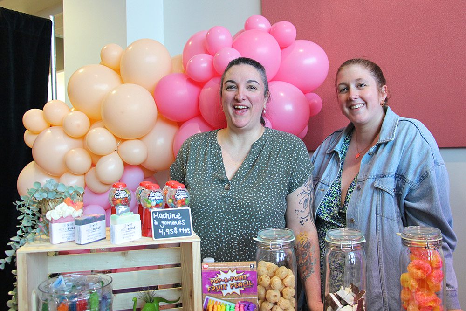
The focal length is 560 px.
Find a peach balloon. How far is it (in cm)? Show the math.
Position in the image: (91, 88)
Edges: (77, 108), (106, 66)
Span in the image = √((106 - 77)² + (108 - 66)²) = 51 px
True span ≈ 19.3 cm
Distance from the camera = focal length × true span / span in the image = 560 × 19.3 / 51 = 211.9 cm
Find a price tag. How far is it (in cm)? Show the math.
Position in the image: (171, 223)
Edges: (152, 224), (192, 222)
Span in the image = √((192 - 152)² + (224 - 222)²) = 40 px
True span ≈ 10.4 cm
Distance from the camera = focal length × true span / span in the image = 560 × 10.4 / 40 = 145.6 cm
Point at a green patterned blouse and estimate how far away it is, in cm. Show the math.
Position in the image: (240, 193)
Edges: (194, 230), (300, 140)
Span in the image = √((300 - 194)² + (230 - 140)²) = 139 px
True span ≈ 43.9 cm
Distance from the camera = focal length × true span / span in the image = 560 × 43.9 / 139 = 176.9 cm
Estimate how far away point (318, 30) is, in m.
2.303
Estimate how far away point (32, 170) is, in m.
2.126
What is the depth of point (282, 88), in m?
1.989
